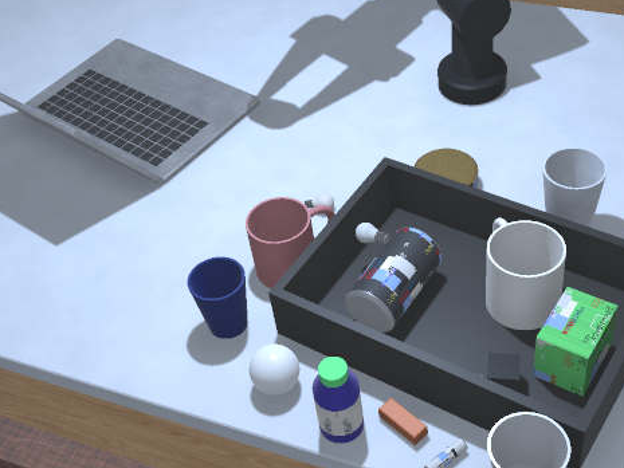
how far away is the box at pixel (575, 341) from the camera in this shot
I'd estimate 1.02 meters.
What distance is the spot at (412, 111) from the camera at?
About 1.43 meters from the camera.
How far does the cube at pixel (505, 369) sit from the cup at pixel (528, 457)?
I get 0.10 meters.
